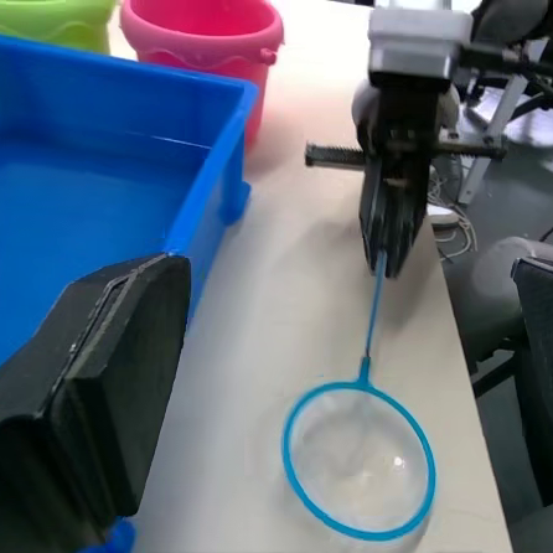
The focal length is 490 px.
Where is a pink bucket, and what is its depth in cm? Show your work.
Location: (203, 48)
Endpoints: (126, 38), (267, 75)
Span in pixels = √((267 − 126)² + (75 − 38)²) = 146 px
Real span ≈ 9.3 cm
Depth = focal length × real span ÷ span in pixels = 490 × 9.3 ÷ 146 = 31.2 cm
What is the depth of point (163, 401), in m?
0.08
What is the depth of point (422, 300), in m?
0.28
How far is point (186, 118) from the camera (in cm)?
30.1
